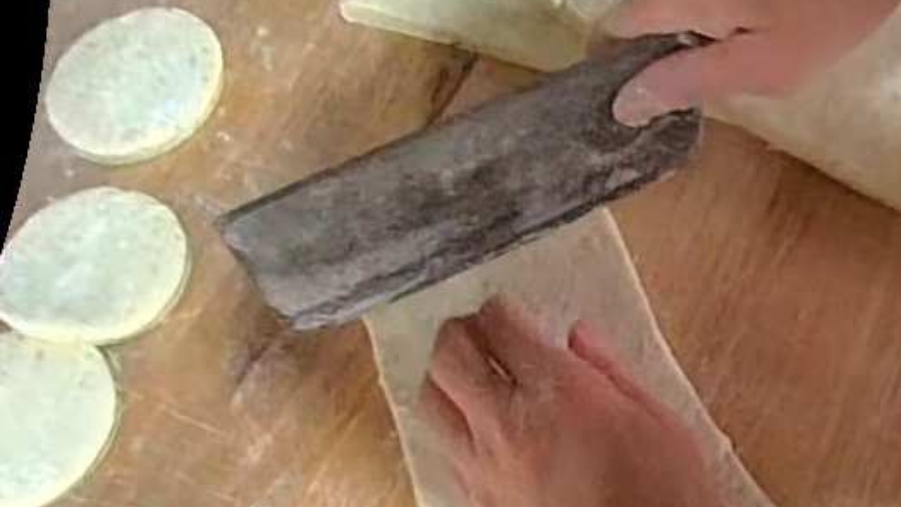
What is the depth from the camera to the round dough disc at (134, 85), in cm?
44.6
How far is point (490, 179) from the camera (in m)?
0.349
